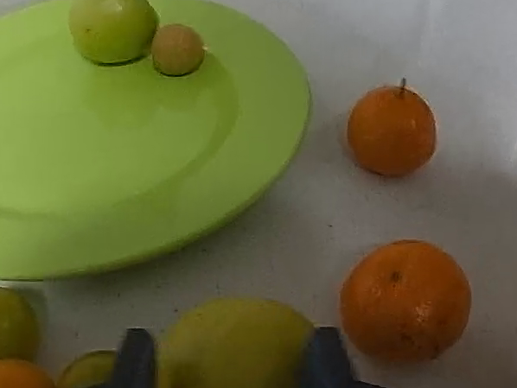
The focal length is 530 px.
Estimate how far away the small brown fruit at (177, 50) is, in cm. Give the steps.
Actual size: about 2.8 cm
Endpoints: (151, 50), (204, 50)
Size in the image = 204 - 151 = 53 px
Distance = focal length * actual size / size in the image = 530 * 2.8 / 53 = 28.0 cm
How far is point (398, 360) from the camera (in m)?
0.158
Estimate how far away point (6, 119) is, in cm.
25.4
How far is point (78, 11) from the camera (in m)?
0.262
